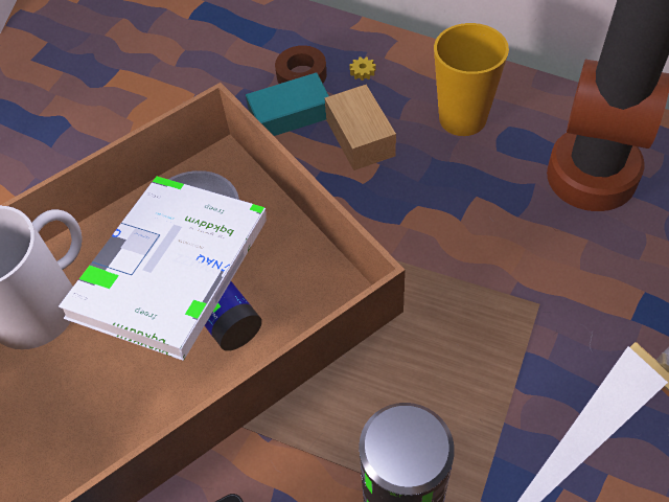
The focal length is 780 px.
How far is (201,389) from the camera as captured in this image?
700 mm

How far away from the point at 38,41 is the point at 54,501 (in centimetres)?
60.0

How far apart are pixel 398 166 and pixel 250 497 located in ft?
1.24

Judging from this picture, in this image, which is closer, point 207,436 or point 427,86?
point 207,436

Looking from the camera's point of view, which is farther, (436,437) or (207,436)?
(207,436)

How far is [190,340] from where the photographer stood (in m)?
0.66

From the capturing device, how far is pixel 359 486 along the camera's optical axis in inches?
25.54

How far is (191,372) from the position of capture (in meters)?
0.71

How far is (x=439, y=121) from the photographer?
868 mm

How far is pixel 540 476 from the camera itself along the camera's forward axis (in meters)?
0.33

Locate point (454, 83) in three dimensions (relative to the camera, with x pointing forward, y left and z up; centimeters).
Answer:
(78.3, -12.0, 16.8)

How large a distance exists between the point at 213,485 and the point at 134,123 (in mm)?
439

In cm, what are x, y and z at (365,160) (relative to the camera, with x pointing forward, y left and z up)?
(83.0, -3.3, 9.6)

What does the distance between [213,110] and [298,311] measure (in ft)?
0.80

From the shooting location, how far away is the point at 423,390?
692 mm

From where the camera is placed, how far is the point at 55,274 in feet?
2.33

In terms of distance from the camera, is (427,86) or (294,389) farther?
(427,86)
